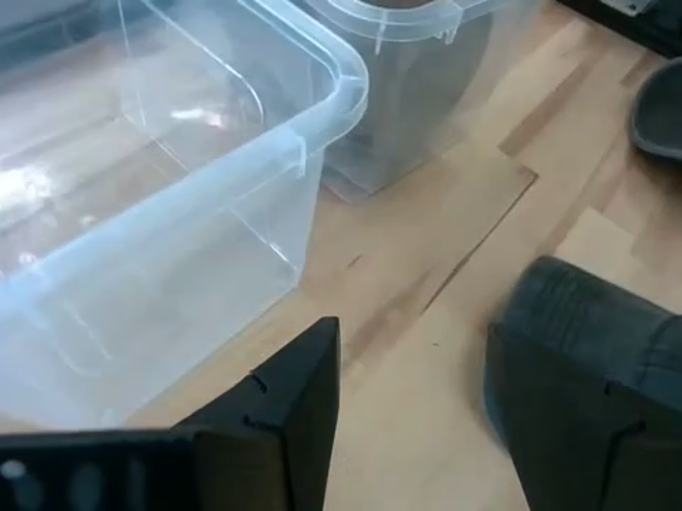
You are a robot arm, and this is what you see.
Prompt: Along the viewing direction, how far away is the spot at [345, 405]?
Response: approximately 26.4 cm

Prompt: Could you estimate how far the spot at [353, 288] is from the camera?
Response: approximately 30.8 cm

Prompt: For this image, determine the depth of the spot at [206, 470].
Response: approximately 3.6 cm

Prompt: Tell me by how much the spot at [192, 396] is farther from the camera than the spot at [327, 356].
Response: approximately 17.3 cm

Prompt: I need the actual distance from the spot at [192, 396] to the spot at [345, 405], not the on-screen one.
Response: approximately 8.4 cm

Prompt: What is the distance between the camera and the spot at [330, 193]?
Response: approximately 35.2 cm

